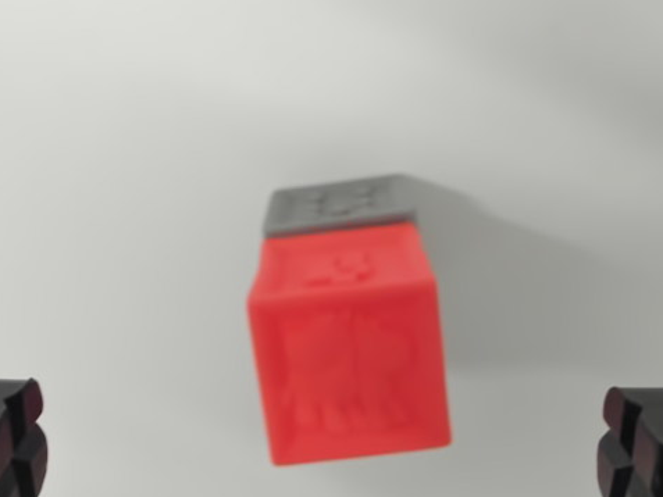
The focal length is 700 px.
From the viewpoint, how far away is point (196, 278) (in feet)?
1.011

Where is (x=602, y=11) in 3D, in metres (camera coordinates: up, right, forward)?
(0.093, 0.106, 0.273)

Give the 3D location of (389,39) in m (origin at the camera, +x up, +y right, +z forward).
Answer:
(0.083, 0.023, 0.276)

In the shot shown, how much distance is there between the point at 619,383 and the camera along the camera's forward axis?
1.068 feet

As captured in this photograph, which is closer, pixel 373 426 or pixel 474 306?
pixel 373 426

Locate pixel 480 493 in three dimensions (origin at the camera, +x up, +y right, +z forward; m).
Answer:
(-0.117, 0.071, 0.344)

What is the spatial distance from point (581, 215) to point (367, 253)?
0.121 meters

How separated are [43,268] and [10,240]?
0.018m

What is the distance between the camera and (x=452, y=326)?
1.038 feet

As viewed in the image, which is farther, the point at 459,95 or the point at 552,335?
the point at 552,335

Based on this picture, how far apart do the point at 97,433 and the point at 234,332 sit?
82mm

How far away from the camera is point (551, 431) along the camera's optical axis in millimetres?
333

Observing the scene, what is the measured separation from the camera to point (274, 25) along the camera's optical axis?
27.4 centimetres

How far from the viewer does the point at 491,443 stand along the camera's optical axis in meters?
0.335

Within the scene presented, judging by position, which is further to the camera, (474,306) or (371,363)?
(474,306)

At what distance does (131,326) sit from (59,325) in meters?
0.032

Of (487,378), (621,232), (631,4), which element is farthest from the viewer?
(487,378)

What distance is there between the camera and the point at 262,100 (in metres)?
0.284

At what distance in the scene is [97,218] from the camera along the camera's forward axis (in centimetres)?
29.9

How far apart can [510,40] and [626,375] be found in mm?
161

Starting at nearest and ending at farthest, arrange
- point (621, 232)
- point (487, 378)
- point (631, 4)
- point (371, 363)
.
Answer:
point (371, 363), point (631, 4), point (621, 232), point (487, 378)

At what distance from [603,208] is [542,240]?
0.093 ft

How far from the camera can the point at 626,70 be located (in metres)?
0.280
